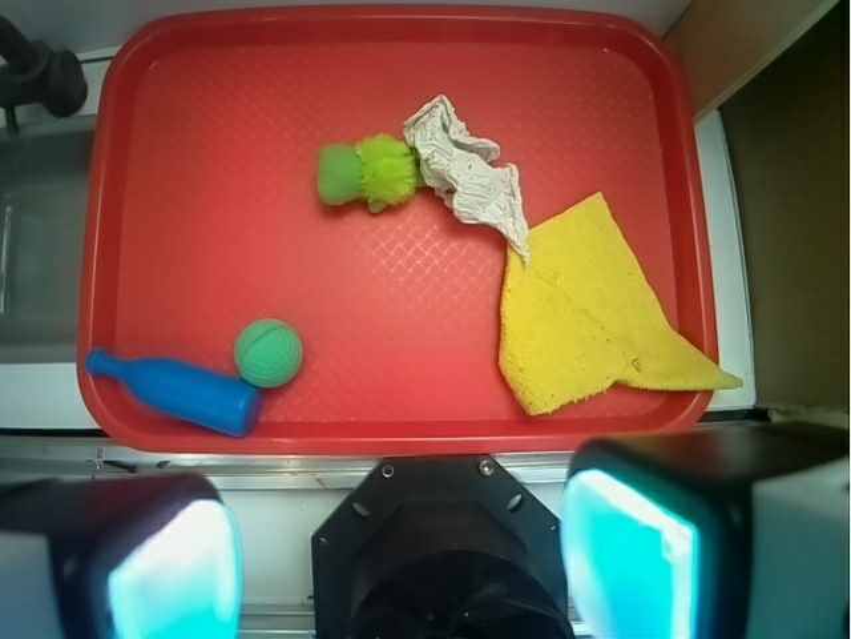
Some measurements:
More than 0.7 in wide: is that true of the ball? Yes.
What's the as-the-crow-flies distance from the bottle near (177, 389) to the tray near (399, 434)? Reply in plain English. The segment joining the bottle and the tray has a length of 5.3 in.
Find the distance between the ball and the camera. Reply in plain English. The depth at the ball is 9.8 in.
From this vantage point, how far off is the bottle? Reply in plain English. The picture puts the bottle at a depth of 9.8 in.
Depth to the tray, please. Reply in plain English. The tray is at a depth of 10.7 in.
